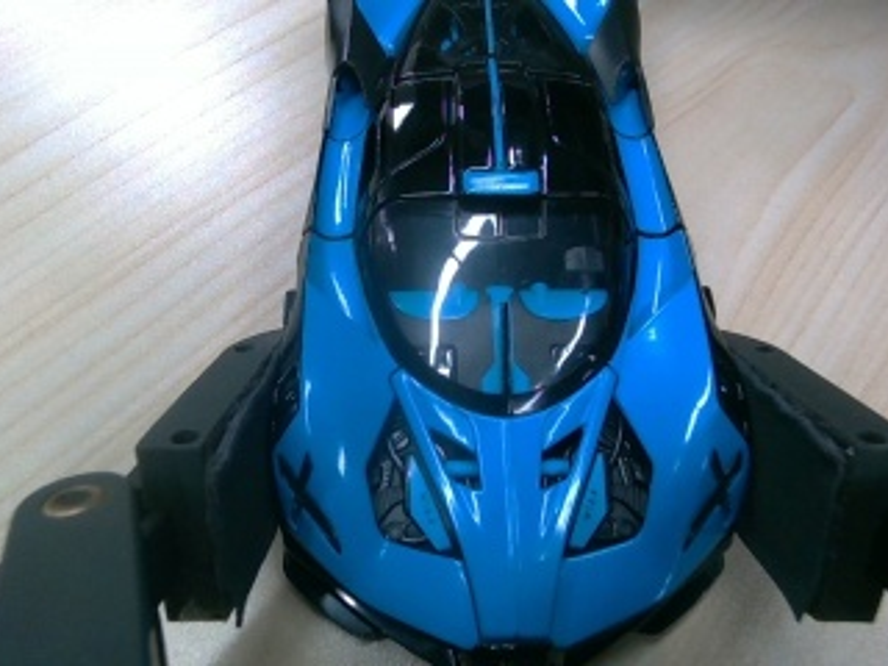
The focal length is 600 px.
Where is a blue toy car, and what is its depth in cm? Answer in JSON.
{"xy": [511, 450], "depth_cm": 7.2}
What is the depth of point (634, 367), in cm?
7.7
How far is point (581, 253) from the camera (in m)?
0.08
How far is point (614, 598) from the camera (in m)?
0.07
